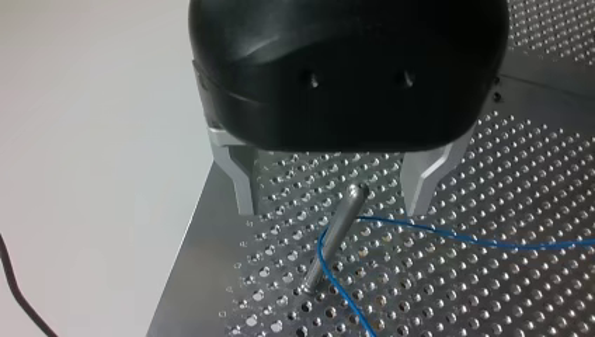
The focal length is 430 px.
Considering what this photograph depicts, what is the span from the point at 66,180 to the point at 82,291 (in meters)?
0.109

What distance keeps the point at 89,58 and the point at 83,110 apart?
7.8 centimetres

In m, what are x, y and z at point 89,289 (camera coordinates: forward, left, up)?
(0.335, 0.167, -0.085)

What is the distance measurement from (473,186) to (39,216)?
404mm

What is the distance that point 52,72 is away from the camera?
455mm

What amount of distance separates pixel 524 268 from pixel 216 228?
0.281m

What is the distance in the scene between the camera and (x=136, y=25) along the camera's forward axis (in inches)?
20.20

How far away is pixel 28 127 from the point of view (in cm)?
41.2

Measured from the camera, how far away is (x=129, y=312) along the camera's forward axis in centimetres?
33.0

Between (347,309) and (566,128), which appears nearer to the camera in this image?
(347,309)

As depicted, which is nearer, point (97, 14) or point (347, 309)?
point (347, 309)

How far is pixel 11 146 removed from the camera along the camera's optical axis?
397 millimetres

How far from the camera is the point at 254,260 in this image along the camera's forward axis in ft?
1.180

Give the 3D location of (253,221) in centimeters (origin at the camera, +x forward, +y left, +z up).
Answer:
(37.6, 4.3, -3.5)

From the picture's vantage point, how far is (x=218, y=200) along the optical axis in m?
0.381

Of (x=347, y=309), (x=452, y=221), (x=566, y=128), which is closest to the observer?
(x=347, y=309)

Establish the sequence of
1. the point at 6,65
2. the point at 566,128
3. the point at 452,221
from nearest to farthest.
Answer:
1. the point at 452,221
2. the point at 6,65
3. the point at 566,128

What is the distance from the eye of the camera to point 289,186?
1.312ft

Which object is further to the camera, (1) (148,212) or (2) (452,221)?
(2) (452,221)

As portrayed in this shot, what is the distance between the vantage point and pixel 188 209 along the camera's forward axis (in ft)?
1.261

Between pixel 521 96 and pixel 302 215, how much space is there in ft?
1.051

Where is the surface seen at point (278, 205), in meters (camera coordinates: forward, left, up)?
(0.387, 0.022, -0.022)

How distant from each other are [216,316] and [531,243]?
0.298 metres
